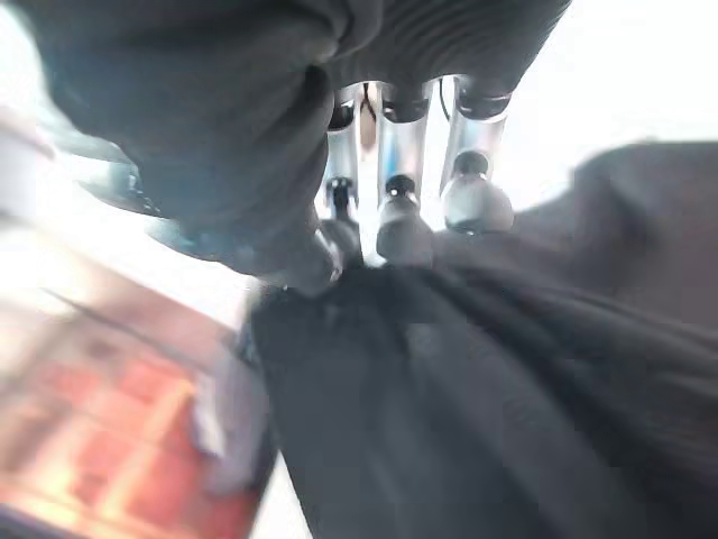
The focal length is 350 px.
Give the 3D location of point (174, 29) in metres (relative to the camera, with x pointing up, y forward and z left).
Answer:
(0.033, 0.046, 0.022)

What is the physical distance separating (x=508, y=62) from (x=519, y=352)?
0.079m

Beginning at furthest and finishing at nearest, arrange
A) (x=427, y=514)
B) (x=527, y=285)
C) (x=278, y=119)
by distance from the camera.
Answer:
(x=527, y=285) > (x=427, y=514) > (x=278, y=119)

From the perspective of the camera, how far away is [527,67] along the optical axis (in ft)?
0.298

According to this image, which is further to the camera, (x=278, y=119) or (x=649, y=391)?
(x=649, y=391)

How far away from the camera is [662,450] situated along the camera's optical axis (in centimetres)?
8.9

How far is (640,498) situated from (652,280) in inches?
4.51

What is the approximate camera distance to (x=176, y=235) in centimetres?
7.5

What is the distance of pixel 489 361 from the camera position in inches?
4.28

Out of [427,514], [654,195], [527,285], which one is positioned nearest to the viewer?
[427,514]

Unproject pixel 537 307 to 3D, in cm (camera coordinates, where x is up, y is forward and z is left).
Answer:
(-0.7, 11.8, -6.5)

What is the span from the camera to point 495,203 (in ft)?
0.416

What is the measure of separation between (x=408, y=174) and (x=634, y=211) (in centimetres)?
12.4

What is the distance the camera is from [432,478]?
0.305ft

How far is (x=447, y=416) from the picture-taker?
0.102 meters

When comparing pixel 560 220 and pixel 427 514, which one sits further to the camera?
pixel 560 220

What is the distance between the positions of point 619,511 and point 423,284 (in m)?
0.079

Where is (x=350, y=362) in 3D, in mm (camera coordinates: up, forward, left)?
(-25, 114, -3)

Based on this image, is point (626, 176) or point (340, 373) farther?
point (626, 176)

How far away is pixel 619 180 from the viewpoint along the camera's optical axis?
0.184 m

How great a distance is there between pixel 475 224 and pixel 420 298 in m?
0.034

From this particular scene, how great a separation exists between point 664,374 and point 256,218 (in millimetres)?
120

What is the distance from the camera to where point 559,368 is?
0.106m
